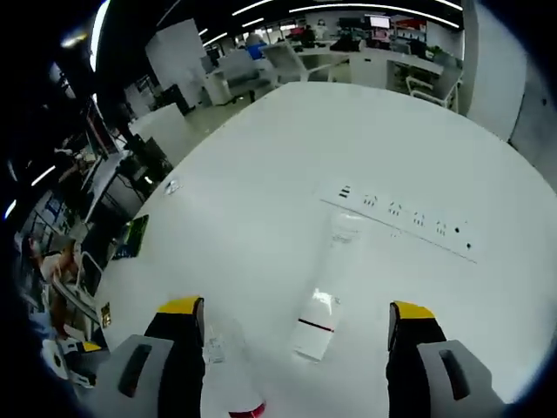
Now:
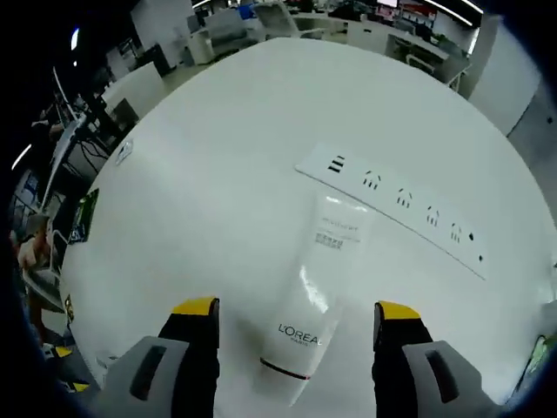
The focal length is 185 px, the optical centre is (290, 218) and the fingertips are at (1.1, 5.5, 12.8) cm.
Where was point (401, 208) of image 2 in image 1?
[395, 217]
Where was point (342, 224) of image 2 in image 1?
[352, 237]
